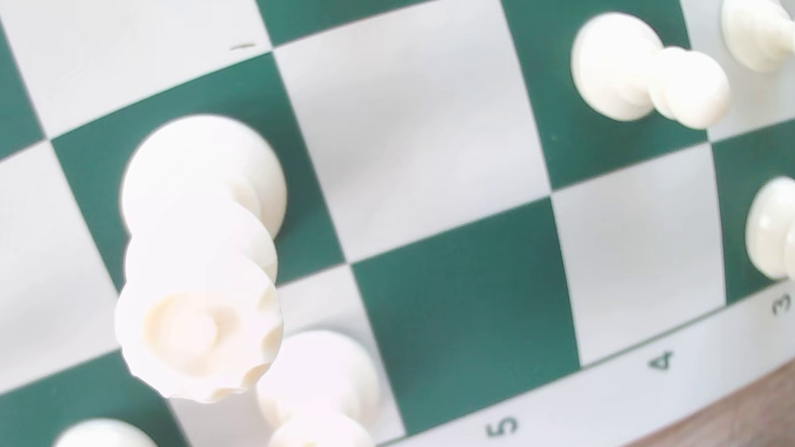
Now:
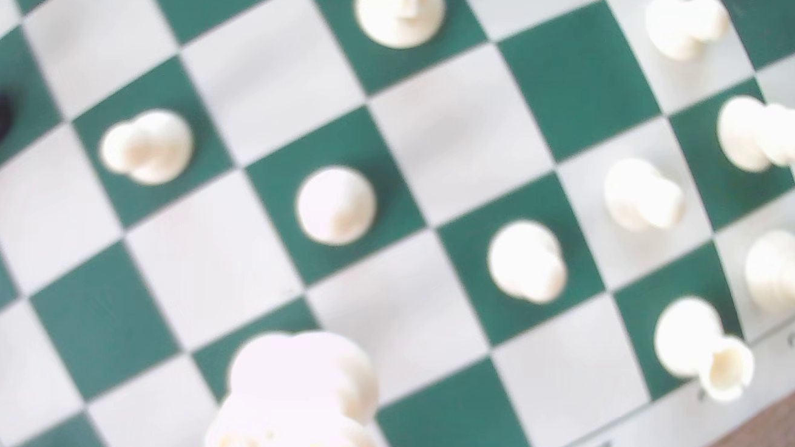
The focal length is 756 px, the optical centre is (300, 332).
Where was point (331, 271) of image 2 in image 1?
[321, 26]
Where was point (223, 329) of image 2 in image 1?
[118, 106]
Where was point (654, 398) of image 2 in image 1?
[730, 300]
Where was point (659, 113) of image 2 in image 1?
out of view
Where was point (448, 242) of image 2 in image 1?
[519, 14]
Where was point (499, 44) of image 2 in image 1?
out of view
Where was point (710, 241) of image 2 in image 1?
out of view
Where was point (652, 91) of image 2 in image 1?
out of view
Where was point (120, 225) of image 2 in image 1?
out of view
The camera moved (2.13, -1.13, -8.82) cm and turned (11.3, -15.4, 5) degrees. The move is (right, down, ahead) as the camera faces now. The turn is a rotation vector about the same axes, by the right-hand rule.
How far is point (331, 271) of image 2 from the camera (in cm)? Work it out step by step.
Same point in image 1: (321, 26)
Lens distortion: too large to triangulate
Depth ≈ 19.4 cm
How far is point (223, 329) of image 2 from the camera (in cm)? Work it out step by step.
Same point in image 1: (118, 106)
Lens distortion: too large to triangulate
Depth ≈ 20.1 cm
